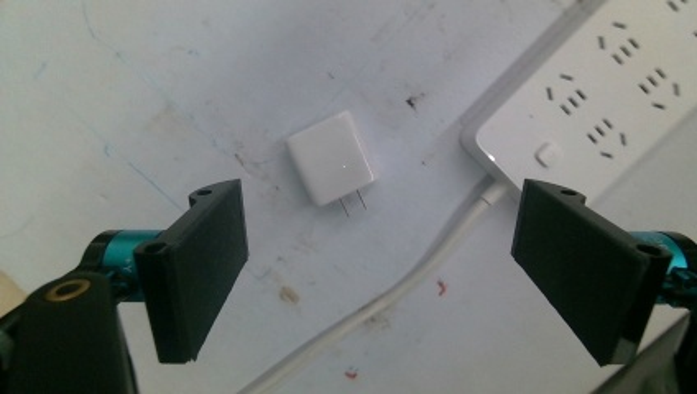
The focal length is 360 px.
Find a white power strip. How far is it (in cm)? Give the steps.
Location: (604, 99)
Edges: (542, 36), (652, 147)
Apparent size = √((652 − 542)² + (147 − 36)²) = 156 px
Actual size ≈ 9.9 cm
Depth = focal length × actual size / apparent size = 360 × 9.9 / 156 = 22.8 cm
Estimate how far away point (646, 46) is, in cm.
21.4
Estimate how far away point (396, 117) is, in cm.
24.7
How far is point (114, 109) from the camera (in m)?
0.25
